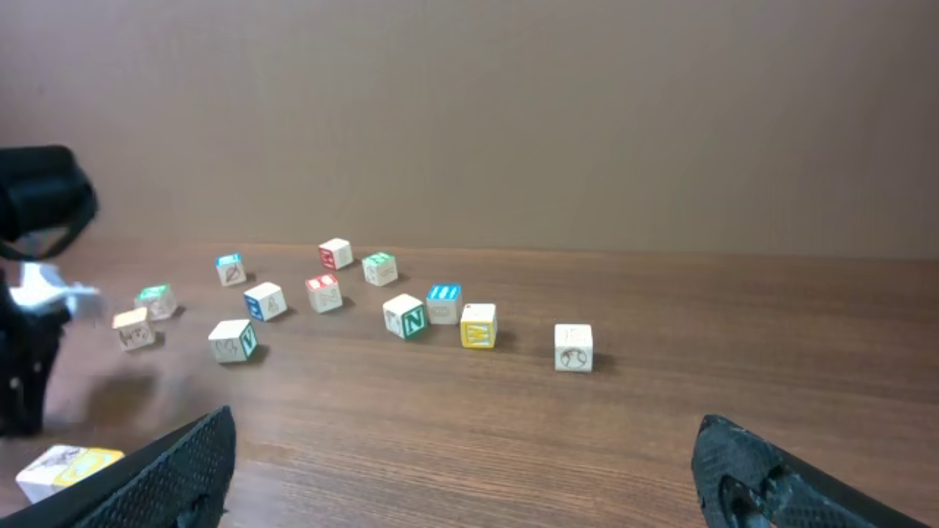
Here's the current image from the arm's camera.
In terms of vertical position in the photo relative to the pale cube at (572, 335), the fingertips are further down.
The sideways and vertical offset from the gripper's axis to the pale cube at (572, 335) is 8.8 centimeters to the right and 14.9 centimeters down.
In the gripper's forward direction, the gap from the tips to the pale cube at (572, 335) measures 26.6 centimeters.
